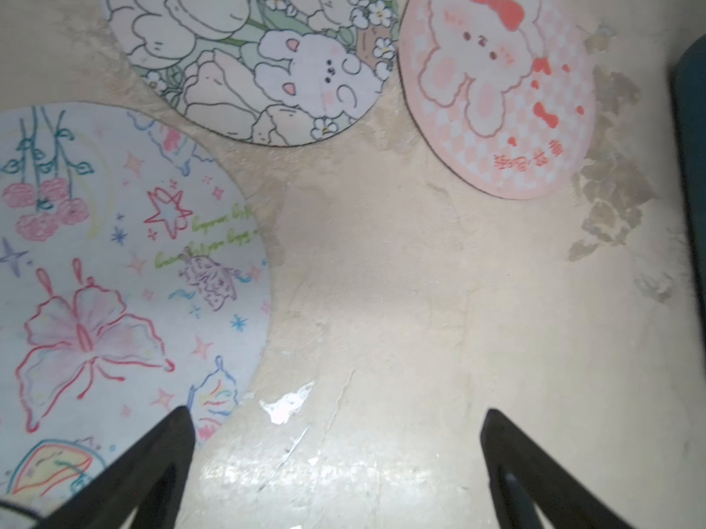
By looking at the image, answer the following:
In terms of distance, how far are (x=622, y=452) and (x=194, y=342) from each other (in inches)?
12.59

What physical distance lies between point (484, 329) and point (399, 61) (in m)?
0.180

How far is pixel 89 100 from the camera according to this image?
0.479ft

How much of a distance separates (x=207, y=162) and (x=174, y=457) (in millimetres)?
132

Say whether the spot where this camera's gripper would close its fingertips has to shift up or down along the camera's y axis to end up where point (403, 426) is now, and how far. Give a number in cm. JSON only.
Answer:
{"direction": "down", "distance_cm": 4.6}

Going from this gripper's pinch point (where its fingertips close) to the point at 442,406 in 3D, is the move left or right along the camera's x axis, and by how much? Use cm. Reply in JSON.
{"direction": "right", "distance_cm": 6.0}

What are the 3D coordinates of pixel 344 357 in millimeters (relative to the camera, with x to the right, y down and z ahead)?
(-6, 52, 178)

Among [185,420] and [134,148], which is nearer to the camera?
[185,420]

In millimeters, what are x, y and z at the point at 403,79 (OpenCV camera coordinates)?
(33, -116, 196)

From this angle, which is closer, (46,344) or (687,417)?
(46,344)

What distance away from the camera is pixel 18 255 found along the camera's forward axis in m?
0.135

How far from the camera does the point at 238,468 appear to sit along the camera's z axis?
15.9cm

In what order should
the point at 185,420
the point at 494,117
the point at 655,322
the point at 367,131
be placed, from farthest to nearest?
1. the point at 655,322
2. the point at 494,117
3. the point at 367,131
4. the point at 185,420

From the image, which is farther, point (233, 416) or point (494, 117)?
point (494, 117)

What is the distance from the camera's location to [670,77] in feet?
0.903

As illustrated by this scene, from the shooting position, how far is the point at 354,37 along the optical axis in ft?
0.613

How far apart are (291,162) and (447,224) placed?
109 mm

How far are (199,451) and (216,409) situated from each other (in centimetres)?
2.1

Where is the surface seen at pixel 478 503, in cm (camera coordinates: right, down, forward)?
(8.2, 14.6, 19.9)

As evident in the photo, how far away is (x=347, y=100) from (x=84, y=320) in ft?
0.594

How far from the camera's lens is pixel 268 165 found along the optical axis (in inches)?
6.72

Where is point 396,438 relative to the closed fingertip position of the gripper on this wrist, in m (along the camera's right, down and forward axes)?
(0.029, 0.052, 0.089)

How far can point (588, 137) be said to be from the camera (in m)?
0.241

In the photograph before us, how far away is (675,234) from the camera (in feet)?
0.879

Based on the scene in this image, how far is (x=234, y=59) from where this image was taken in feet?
0.542

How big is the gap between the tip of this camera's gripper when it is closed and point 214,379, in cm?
9.4

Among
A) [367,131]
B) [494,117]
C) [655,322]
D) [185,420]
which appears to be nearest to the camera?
[185,420]
